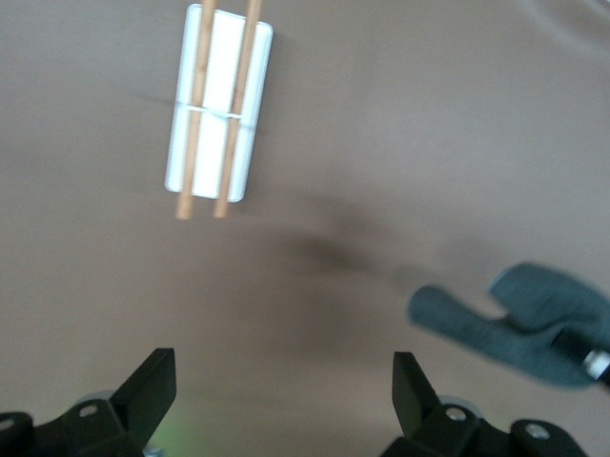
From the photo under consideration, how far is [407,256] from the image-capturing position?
24.62 inches

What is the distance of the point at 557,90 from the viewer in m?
0.58

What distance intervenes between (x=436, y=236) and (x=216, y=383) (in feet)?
1.49

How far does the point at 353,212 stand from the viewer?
584 millimetres

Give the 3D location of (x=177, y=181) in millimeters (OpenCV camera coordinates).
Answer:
(-181, -71, 514)

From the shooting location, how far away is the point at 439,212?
61.1 centimetres

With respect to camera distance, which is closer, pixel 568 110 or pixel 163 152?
pixel 163 152

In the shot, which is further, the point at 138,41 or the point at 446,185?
the point at 446,185

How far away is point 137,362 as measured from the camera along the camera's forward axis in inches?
23.55

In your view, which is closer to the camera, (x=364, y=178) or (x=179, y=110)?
(x=179, y=110)

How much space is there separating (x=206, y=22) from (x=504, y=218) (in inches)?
21.67

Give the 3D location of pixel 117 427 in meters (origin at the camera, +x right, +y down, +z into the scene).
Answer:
(-0.052, 0.053, 0.100)

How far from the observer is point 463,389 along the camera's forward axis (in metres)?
0.74

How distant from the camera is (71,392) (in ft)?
1.95

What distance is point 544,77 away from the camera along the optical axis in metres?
0.57

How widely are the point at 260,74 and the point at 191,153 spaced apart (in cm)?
17.5

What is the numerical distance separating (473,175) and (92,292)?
0.62 meters

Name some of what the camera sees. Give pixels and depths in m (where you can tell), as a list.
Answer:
- rack [230,106]: 0.426 m
- towel [515,325]
